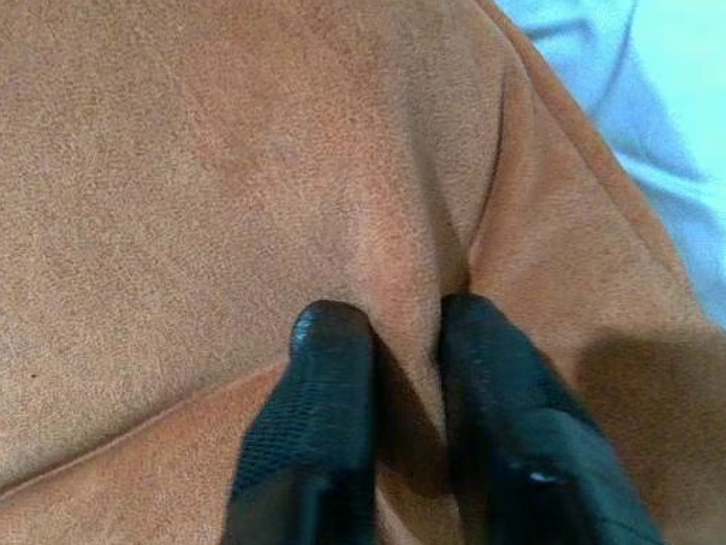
> Now find how far the pillow at column 402, row 275 is from pixel column 44, row 457. In inches, please.
3.5
> Let me know the depth of the pillow at column 402, row 275. In inches, please.
3.5
> Distance from camera to pixel column 208, row 167: does it exceed 6 in?
No.
> Measure the straight-line distance from pixel column 153, row 500 to pixel column 169, row 286. In inches, please.
1.8
